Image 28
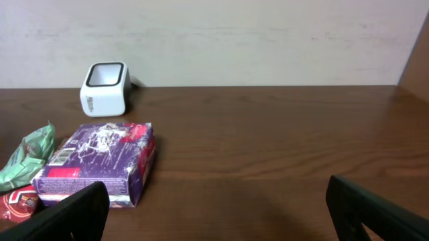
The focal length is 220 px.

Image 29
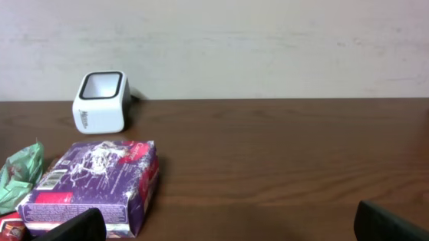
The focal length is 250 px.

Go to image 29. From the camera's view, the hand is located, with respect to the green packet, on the right.
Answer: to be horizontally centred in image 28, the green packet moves right.
